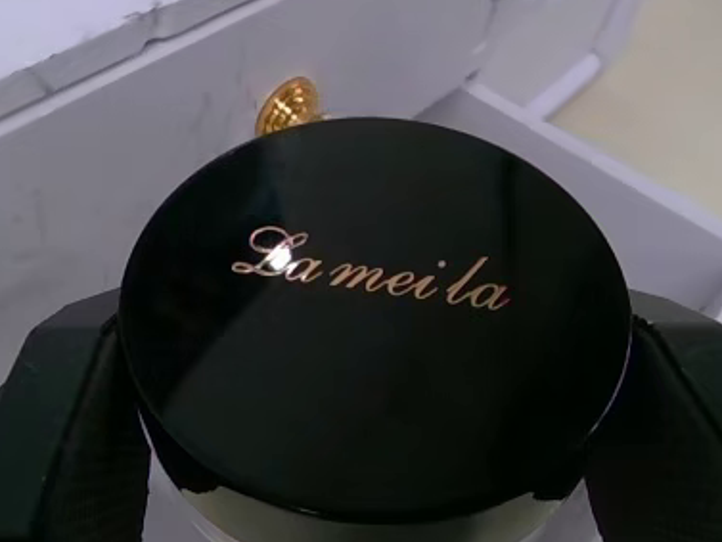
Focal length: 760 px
Find which of the black-lidded compact at pixel (376, 288) and point (184, 77) lies farther from the camera. Tell me briefly.

The more distant is point (184, 77).

Find which of point (452, 25) and point (493, 259) lies farther from the camera. Tell me briefly.

The more distant is point (452, 25).

Find which of point (110, 39) and point (238, 502) lies farther from the camera. Tell me briefly.

The more distant is point (110, 39).

At what distance from the camera does point (383, 196) appear (millimetres)? Tell me briefly.

I'd say 86 millimeters.

